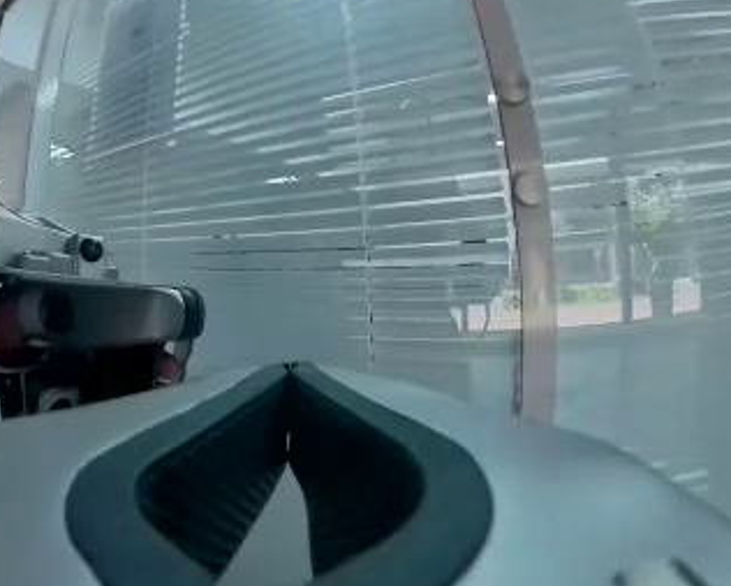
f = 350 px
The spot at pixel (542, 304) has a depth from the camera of 0.366 m.
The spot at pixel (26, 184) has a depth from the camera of 0.691 m.
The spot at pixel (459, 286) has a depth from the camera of 0.399 m.
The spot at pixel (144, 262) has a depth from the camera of 0.552 m.
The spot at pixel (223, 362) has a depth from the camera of 0.507 m.
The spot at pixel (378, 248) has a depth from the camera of 0.420 m.
